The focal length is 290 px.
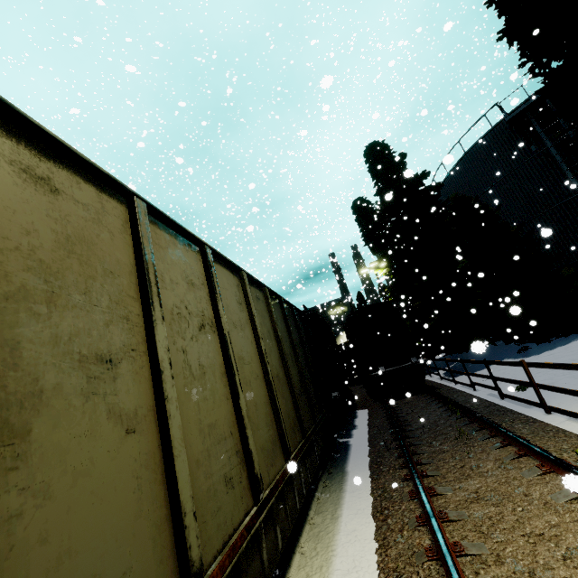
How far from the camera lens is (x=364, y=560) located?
3904 millimetres

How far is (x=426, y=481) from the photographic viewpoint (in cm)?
540

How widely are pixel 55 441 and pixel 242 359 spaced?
238 cm

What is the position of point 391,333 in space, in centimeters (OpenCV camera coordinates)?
(579, 252, 1631)

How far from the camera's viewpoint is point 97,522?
1.38 m

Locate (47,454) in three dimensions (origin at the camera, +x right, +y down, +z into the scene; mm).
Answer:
(-1069, 734, 1279)

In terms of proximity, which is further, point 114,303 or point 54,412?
point 114,303

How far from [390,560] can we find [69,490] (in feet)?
14.0

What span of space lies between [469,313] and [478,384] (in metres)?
7.34

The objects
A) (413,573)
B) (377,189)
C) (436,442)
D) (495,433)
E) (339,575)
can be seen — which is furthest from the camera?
(377,189)

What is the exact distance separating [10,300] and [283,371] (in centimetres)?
427

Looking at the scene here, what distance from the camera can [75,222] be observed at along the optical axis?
1863 mm

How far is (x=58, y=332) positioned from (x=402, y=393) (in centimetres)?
1728

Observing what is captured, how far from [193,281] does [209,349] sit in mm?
749

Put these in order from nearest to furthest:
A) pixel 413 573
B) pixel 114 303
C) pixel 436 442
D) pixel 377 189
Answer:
pixel 114 303, pixel 413 573, pixel 436 442, pixel 377 189

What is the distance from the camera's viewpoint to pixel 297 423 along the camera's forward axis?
497 cm

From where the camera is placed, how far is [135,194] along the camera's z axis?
2.46 metres

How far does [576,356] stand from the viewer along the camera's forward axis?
10.1 meters

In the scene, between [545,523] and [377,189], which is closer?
[545,523]

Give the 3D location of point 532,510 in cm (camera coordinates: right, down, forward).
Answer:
(323, 294, 383)

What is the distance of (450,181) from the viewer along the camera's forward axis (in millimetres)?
21766

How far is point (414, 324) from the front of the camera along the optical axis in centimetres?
2414

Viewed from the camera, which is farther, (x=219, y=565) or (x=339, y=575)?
(x=339, y=575)
